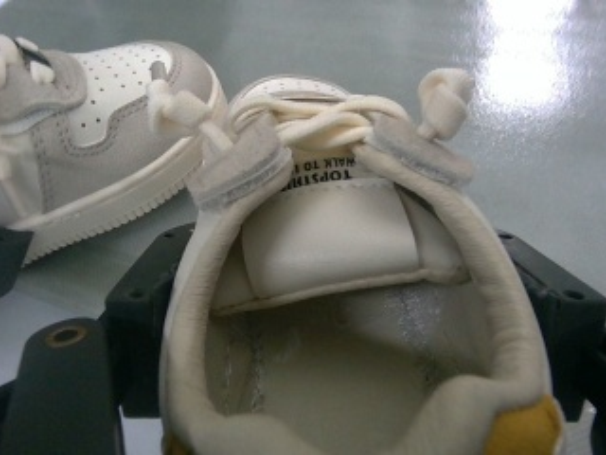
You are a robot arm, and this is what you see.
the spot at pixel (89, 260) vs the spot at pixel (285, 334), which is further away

The spot at pixel (89, 260).

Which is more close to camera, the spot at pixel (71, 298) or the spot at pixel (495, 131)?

The spot at pixel (71, 298).

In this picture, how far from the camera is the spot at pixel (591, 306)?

6.8 cm.

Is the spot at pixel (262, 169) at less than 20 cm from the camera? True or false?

True.

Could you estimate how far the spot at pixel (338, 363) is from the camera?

8.2 cm.

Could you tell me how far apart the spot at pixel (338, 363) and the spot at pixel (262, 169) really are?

4.1 cm.

